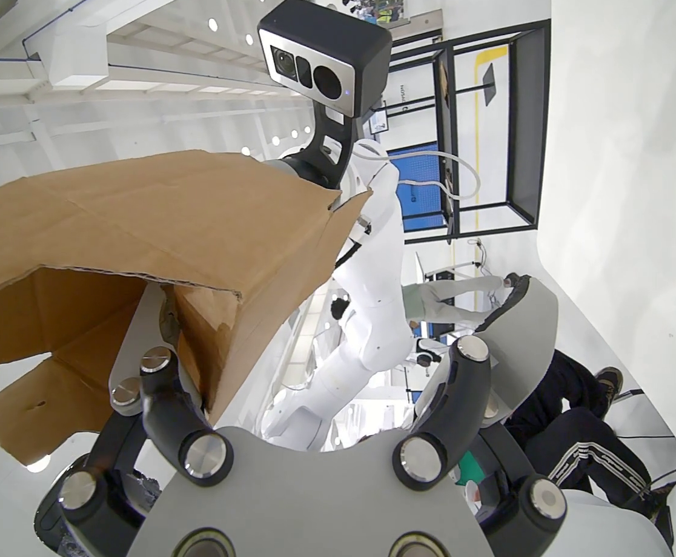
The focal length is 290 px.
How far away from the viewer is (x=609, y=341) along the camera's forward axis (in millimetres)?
382

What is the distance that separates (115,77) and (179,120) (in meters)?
1.01

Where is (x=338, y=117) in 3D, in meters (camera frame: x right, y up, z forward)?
(-0.003, 0.108, 0.191)

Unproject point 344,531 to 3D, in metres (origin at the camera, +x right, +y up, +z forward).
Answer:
(0.001, -0.044, 0.052)

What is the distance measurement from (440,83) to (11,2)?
3757 millimetres

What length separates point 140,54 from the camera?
3.18 metres

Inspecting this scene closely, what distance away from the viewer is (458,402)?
0.237 feet

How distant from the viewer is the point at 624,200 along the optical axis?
0.32m

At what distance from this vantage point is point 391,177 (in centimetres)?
31.8

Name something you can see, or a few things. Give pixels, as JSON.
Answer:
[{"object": "carton", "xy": [154, 219]}]

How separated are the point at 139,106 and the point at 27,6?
1.38 meters

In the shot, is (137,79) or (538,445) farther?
(137,79)

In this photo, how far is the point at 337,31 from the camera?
0.418ft

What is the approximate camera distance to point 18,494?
92.26 inches

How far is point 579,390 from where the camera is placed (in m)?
1.01

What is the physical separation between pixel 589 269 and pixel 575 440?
2.433ft

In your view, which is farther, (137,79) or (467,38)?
(137,79)

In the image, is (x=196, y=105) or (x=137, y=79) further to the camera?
(x=196, y=105)
